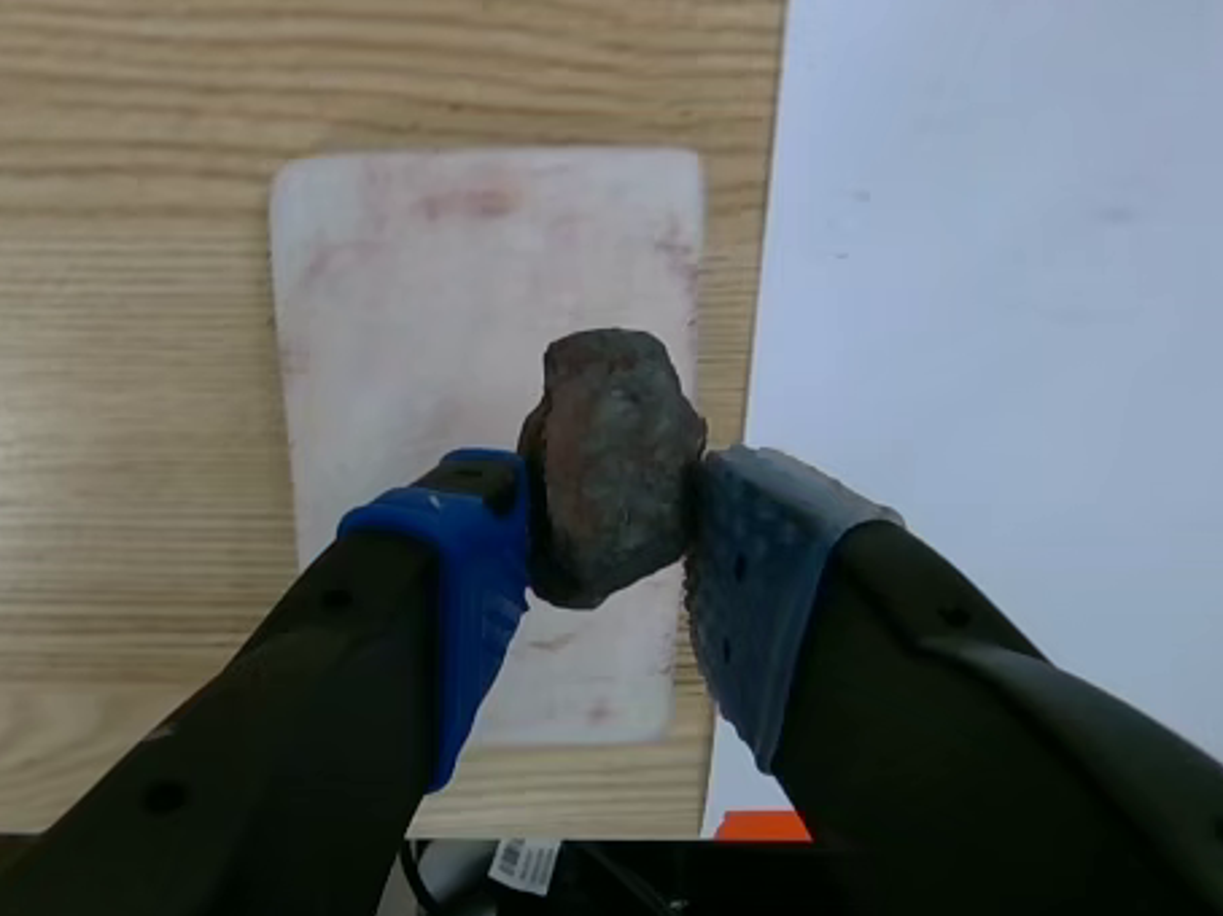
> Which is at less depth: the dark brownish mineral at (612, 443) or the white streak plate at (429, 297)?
The dark brownish mineral is closer to the camera.
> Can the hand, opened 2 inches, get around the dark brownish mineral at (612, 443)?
yes
